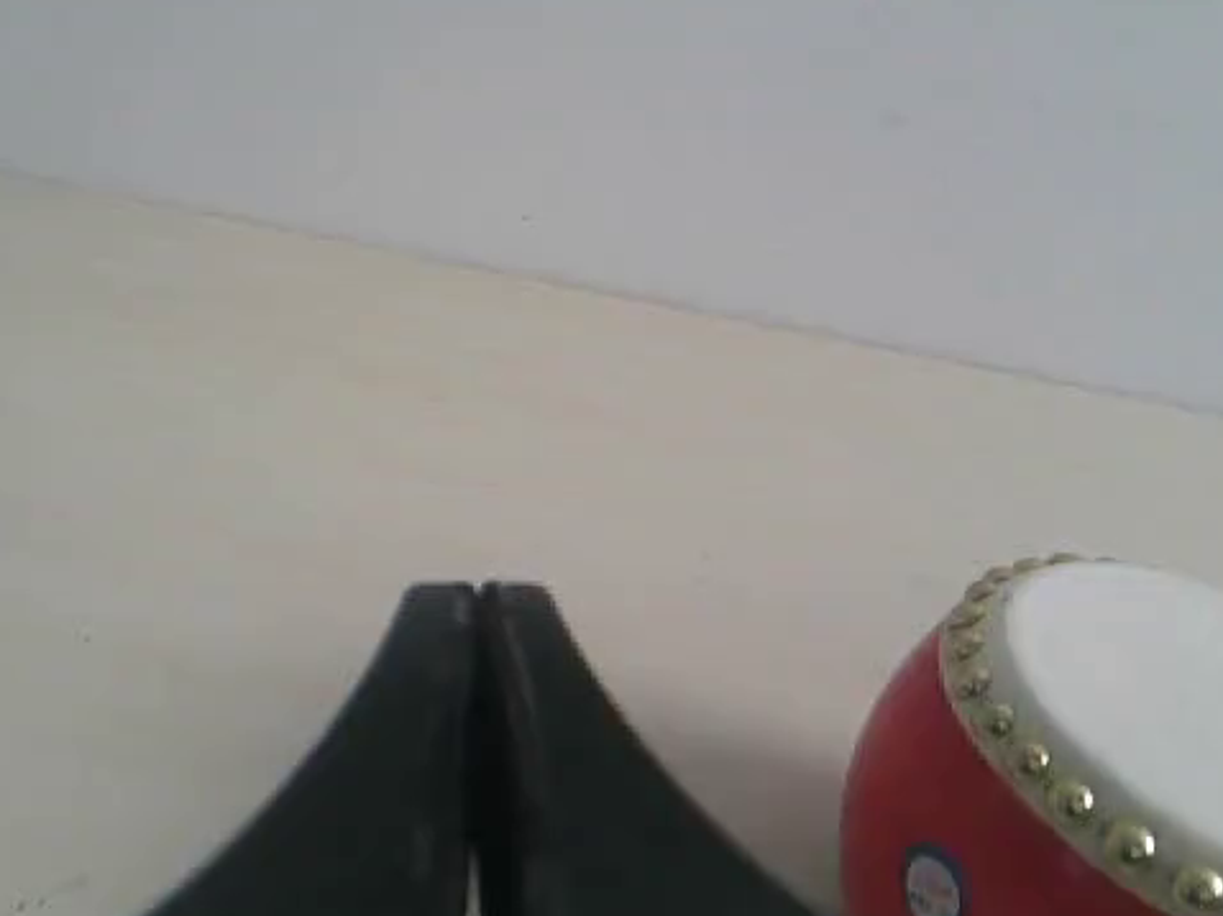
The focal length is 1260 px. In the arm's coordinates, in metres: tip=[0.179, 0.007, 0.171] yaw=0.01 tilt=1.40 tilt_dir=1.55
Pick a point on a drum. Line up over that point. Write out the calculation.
Drum: pixel (1070, 825)
Where the gripper would land: below the image
Offset right in the image ≈ 0.140 m
Offset up in the image ≈ 0.089 m
Image right, in the arm's axes = (cos(yaw), sin(yaw)) = (cos(0.01), sin(0.01)) = (1.000, 0.010)
Image up, in the arm's axes = (-sin(yaw), cos(yaw)) = (-0.010, 1.000)
Move = offset right × image right + offset up × image up = 0.140 × (1.000, 0.010) + 0.089 × (-0.010, 1.000) = (0.139, 0.090) m
Goal = tip + move = (0.179, 0.007) + (0.139, 0.090) = (0.318, 0.097) m
Distance to move = √(0.139² + 0.090²) = 0.166 m
Lined up before the move (within 0.02 m)? 0.166 ≥ 0.02, so no
